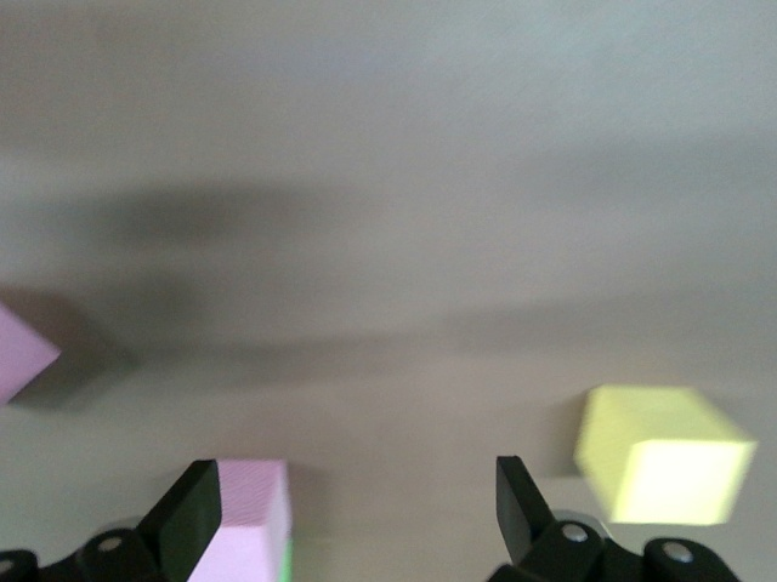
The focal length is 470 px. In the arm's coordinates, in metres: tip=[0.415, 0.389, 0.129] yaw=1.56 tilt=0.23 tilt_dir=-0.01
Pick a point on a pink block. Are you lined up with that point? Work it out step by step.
Pink block: at (28, 354)
Where the gripper would land: (371, 316)
Offset right in the image ≈ -0.203 m
Offset up in the image ≈ -0.014 m
Image right, in the arm's axes = (cos(yaw), sin(yaw)) = (cos(1.56), sin(1.56)) = (0.011, 1.000)
Image up, in the arm's axes = (-sin(yaw), cos(yaw)) = (-1.000, 0.011)
Move = offset right × image right + offset up × image up = -0.203 × (0.011, 1.000) + (-0.014) × (-1.000, 0.011) = (0.012, -0.203) m
Goal = tip + move = (0.415, 0.389) + (0.012, -0.203) = (0.427, 0.186) m
Length of the move = √(0.012² + (-0.203)²) = 0.203 m
Lined up (within 0.02 m)? 0.203 ≥ 0.02, so no
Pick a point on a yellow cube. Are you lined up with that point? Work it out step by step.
Yellow cube: at (662, 457)
Where the gripper would land: (371, 316)
Offset right in the image ≈ 0.163 m
Offset up in the image ≈ -0.066 m
Image right, in the arm's axes = (cos(yaw), sin(yaw)) = (cos(1.56), sin(1.56)) = (0.011, 1.000)
Image up, in the arm's axes = (-sin(yaw), cos(yaw)) = (-1.000, 0.011)
Move = offset right × image right + offset up × image up = 0.163 × (0.011, 1.000) + (-0.066) × (-1.000, 0.011) = (0.068, 0.162) m
Goal = tip + move = (0.415, 0.389) + (0.068, 0.162) = (0.483, 0.551) m
Length of the move = √(0.068² + 0.162²) = 0.176 m
Lined up (within 0.02 m)? 0.176 ≥ 0.02, so no
